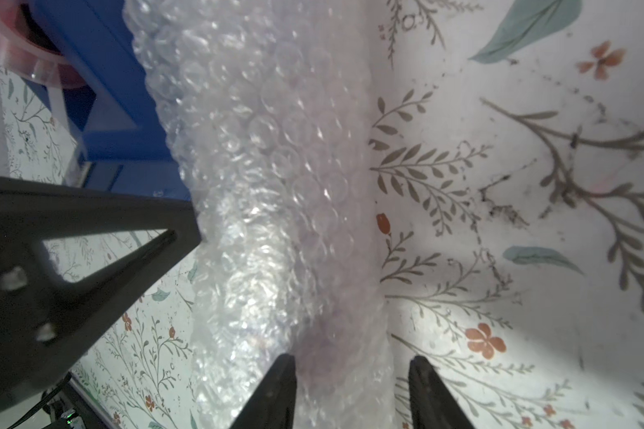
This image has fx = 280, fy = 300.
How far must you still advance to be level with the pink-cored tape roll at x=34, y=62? 10.0 cm
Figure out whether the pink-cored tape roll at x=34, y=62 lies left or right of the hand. left
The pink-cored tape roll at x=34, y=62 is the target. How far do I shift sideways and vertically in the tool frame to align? 16.9 cm left; 9.0 cm up
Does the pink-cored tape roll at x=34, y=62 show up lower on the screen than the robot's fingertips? no
